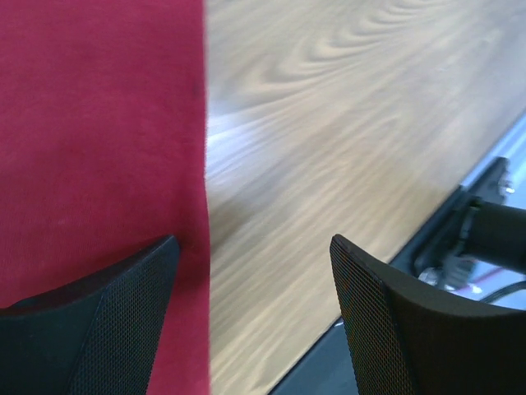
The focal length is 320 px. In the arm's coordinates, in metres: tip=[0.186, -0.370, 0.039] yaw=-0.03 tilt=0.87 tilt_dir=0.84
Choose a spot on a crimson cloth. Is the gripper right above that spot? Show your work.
Crimson cloth: at (103, 76)
Spot straight below the gripper: (223, 227)
Gap right in the image: about -0.051 m
Gap up in the image: about 0.070 m
Image right, in the arm's axes = (cos(yaw), sin(yaw)) = (cos(-0.03), sin(-0.03)) = (1.000, -0.030)
Image up, in the arm's axes = (-sin(yaw), cos(yaw)) = (0.030, 1.000)
Move = gap right * image right + gap up * image up = -0.051 * (1.000, -0.030) + 0.070 * (0.030, 1.000) = (-0.049, 0.072) m
New position = tip + move = (0.186, -0.370) + (-0.049, 0.072) = (0.137, -0.298) m
Length of the move = sqrt((-0.049)^2 + 0.072^2) = 0.087 m
Lined up (within 0.02 m)? 0.087 >= 0.02, so no
